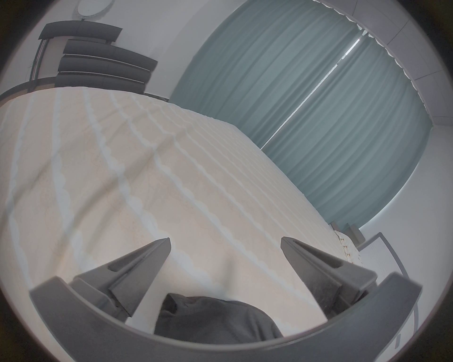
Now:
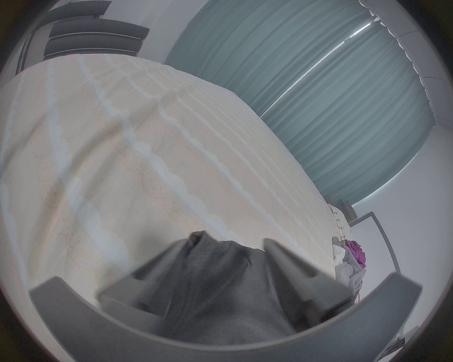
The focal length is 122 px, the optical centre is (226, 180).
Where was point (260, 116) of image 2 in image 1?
[261, 147]
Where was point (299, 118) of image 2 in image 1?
[299, 146]
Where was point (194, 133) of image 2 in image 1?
[188, 181]
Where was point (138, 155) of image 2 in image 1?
[131, 212]
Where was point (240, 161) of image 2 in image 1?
[233, 207]
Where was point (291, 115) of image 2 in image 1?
[291, 144]
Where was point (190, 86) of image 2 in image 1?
[190, 125]
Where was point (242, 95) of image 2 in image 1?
[243, 127]
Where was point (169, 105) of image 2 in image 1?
[165, 153]
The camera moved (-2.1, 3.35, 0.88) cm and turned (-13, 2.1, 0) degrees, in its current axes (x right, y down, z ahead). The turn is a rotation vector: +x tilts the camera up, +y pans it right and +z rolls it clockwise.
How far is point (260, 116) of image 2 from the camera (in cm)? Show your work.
Match in image 1: (261, 147)
Lens distortion: too large to triangulate
Estimated depth ≈ 119.3 cm
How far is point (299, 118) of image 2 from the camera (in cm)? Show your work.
Match in image 1: (299, 146)
Lens distortion: too large to triangulate
Estimated depth ≈ 105.2 cm
